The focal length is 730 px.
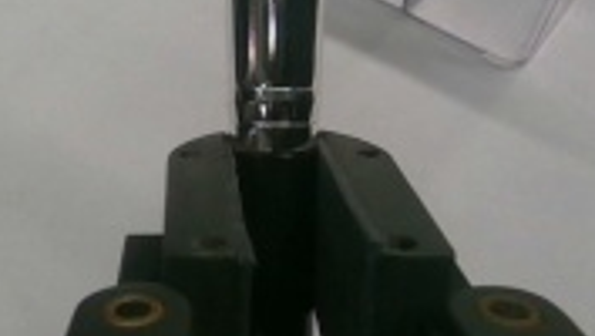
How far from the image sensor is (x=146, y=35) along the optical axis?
250 millimetres

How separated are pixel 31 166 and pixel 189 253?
165mm

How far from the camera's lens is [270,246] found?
0.098m

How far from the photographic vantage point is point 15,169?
0.220 meters

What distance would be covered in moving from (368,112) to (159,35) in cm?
7.7

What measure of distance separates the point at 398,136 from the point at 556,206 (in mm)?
49

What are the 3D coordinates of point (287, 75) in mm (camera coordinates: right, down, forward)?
(-2, -12, 94)

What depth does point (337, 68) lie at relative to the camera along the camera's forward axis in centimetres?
24.6

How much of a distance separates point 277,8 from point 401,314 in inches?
1.58

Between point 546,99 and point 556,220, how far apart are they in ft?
0.142

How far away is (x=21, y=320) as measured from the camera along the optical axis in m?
0.196

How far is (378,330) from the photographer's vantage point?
0.247ft

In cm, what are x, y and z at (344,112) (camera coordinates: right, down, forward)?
(1.4, -1.8, 23.6)

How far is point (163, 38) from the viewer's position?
9.81 inches

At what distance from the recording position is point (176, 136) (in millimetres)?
230

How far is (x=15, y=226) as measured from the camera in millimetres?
210

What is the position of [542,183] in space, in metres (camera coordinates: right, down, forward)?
(0.071, 0.004, 0.227)

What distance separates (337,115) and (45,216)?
96mm
